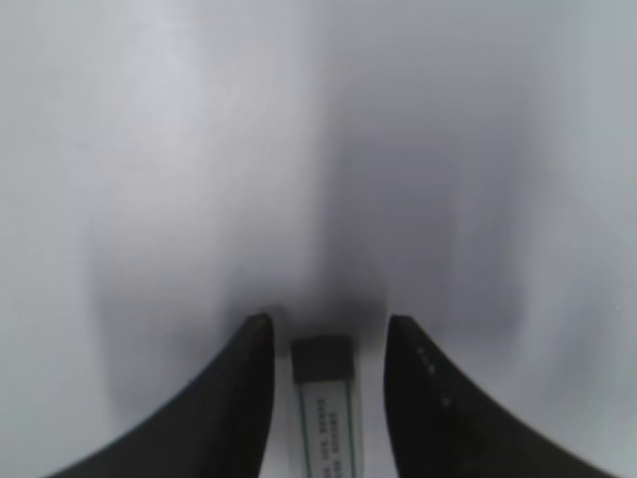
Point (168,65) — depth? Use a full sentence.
The distance from the camera to point (168,65) is 10.3cm.
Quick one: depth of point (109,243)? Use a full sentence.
Point (109,243) has a depth from the camera of 11.7cm.
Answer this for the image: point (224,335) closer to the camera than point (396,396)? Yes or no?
No.
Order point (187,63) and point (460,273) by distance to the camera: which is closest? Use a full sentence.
Of point (187,63) and point (460,273), nearest the camera position is point (187,63).
